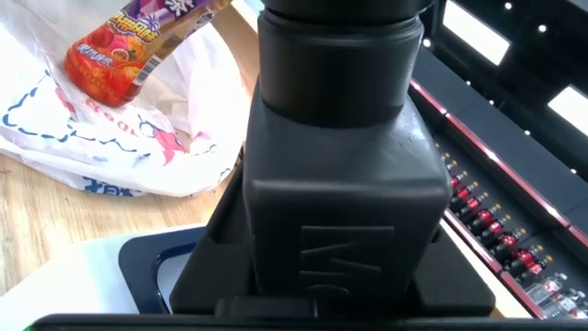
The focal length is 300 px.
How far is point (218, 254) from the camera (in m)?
0.075
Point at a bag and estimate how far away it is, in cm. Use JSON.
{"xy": [163, 137], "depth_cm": 33.4}
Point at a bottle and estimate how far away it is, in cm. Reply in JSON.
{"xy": [544, 289], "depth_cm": 192.0}
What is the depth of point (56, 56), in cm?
27.2
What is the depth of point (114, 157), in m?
0.180
